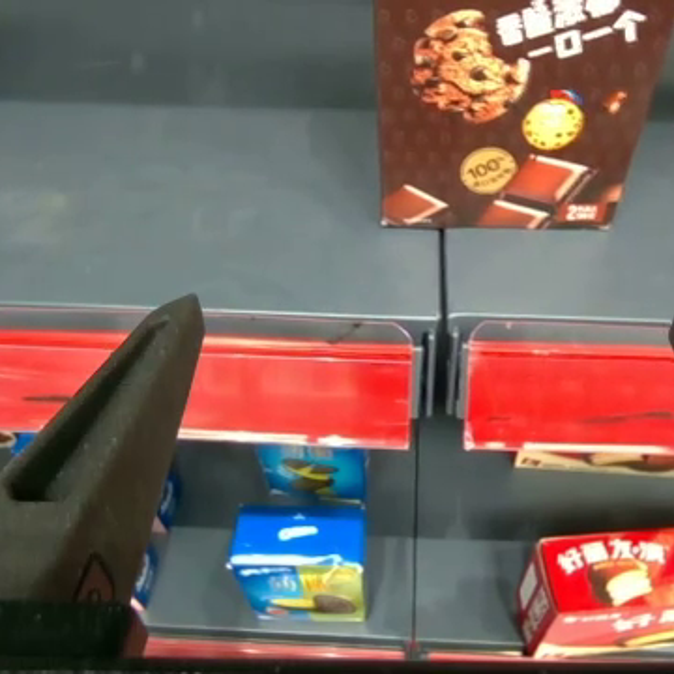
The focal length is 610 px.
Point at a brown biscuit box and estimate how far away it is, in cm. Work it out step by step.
Position in the image: (515, 77)
Edges: (380, 114), (644, 114)
Apparent size = 644 − 380 = 264 px
True size ≈ 9.2 cm
Depth = focal length × true size / apparent size = 610 × 9.2 / 264 = 21.3 cm
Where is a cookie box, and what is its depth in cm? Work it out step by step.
Position in the image: (294, 564)
Edges: (229, 563), (362, 563)
Apparent size = 362 − 229 = 133 px
True size ≈ 10.0 cm
Depth = focal length × true size / apparent size = 610 × 10.0 / 133 = 45.9 cm
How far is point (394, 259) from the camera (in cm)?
23.9
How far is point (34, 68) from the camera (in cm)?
33.2
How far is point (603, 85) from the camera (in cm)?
20.6
